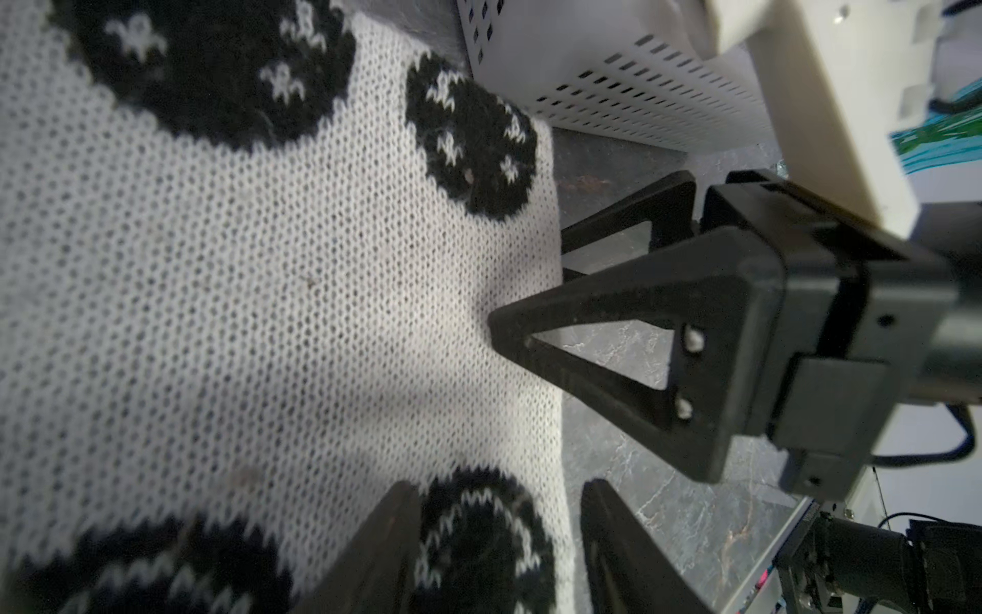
For a straight-on approach to the scarf at pixel [265, 298], shift the end effector 7 cm left and 4 cm up.
